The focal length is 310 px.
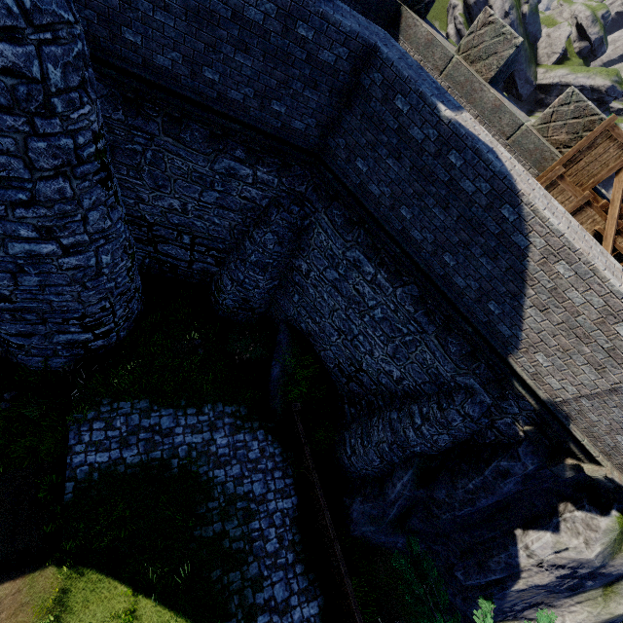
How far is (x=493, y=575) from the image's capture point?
945 cm

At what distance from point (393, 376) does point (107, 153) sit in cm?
1020

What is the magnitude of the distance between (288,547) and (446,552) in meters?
5.45

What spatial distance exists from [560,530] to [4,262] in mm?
15688

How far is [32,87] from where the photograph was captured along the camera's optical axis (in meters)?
4.80

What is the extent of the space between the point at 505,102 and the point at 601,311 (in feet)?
20.6

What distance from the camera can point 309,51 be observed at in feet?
20.6

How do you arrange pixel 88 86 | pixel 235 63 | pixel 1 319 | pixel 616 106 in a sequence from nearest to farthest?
1. pixel 88 86
2. pixel 235 63
3. pixel 1 319
4. pixel 616 106

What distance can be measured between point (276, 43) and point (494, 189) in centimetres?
515

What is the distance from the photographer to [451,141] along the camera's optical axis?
240 inches

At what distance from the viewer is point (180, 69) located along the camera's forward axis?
6.55 meters

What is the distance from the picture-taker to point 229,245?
1182cm

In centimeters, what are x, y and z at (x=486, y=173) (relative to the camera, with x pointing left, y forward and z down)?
(-335, 597, -264)

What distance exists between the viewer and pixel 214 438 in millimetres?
11156

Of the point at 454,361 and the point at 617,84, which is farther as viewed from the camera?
the point at 617,84

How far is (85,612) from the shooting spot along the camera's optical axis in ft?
25.9

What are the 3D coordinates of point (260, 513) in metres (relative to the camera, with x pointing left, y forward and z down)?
(1.71, 10.41, 6.75)

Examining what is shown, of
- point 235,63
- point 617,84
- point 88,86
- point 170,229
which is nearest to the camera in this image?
point 88,86

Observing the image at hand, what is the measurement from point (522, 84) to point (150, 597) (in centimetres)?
6879

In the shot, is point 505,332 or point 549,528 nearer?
point 505,332

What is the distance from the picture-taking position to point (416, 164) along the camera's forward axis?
671 centimetres

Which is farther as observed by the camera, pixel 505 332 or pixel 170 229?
pixel 170 229

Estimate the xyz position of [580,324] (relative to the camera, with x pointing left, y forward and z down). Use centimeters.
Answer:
(-527, 610, 26)
